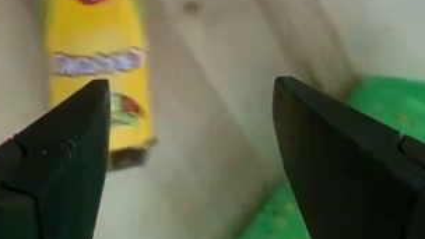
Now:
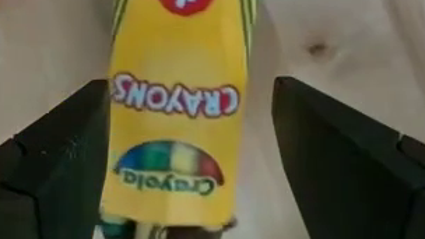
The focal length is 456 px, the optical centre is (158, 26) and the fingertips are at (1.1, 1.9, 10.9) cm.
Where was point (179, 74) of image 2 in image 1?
[97, 46]
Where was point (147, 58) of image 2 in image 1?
[72, 39]
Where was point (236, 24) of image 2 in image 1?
[131, 4]
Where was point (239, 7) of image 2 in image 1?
out of view
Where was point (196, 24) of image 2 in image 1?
[102, 9]
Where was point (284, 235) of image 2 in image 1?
[192, 142]
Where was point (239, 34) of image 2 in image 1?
[134, 10]
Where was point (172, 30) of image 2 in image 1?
[86, 16]
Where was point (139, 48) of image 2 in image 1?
[64, 34]
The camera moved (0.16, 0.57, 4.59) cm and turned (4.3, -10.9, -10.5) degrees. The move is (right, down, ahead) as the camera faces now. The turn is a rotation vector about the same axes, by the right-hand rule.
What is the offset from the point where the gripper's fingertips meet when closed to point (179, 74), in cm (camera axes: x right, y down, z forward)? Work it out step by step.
Match in image 1: (97, 46)
Lens distortion: small
Corrected for the turn = (97, 46) rotated by (-4.3, 10.9, 10.5) degrees = (178, 77)
Shift in y = 77 - 74 = 3 px, too small to triangulate
Estimated depth ≈ 11.1 cm
Right of the camera = (x - centre x) × depth / focal length = (179 - 158) × 11.1 / 456 = 0.5 cm
Down from the camera = (y - centre y) × depth / focal length = (74 - 26) × 11.1 / 456 = 1.2 cm
From the fingertips = (right, down, depth) - fingertips = (0.5, 1.2, 11.1) - (1.1, 1.9, 10.9) = (-0.6, -0.7, 0.2) cm
Would the fingertips close on that exact spot? yes
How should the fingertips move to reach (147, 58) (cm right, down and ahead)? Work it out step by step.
Match in image 1: (72, 39)
Lens distortion: small
Corrected for the turn = (72, 39) rotated by (-4.3, 10.9, 10.5) degrees = (155, 65)
Shift in x = 155 - 147 = 8 px, too small to triangulate
Estimated depth ≈ 11.1 cm
Right of the camera = (x - centre x) × depth / focal length = (147 - 158) × 11.1 / 456 = -0.3 cm
Down from the camera = (y - centre y) × depth / focal length = (58 - 26) × 11.1 / 456 = 0.8 cm
From the fingertips = (right, down, depth) - fingertips = (-0.3, 0.8, 11.1) - (1.1, 1.9, 10.9) = (-1.4, -1.1, 0.2) cm
Would the fingertips close on that exact spot? maybe
